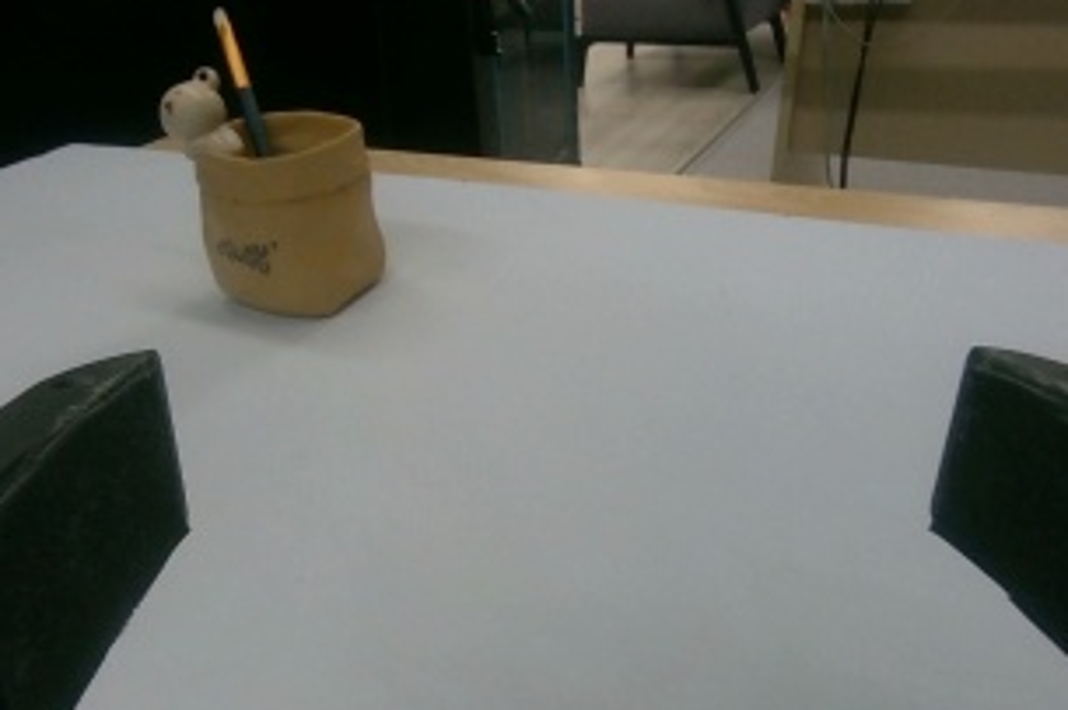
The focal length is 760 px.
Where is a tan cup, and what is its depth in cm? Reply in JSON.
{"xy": [295, 246], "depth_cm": 33.5}
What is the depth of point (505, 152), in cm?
180.5
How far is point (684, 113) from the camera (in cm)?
296.4
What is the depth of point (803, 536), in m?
0.218
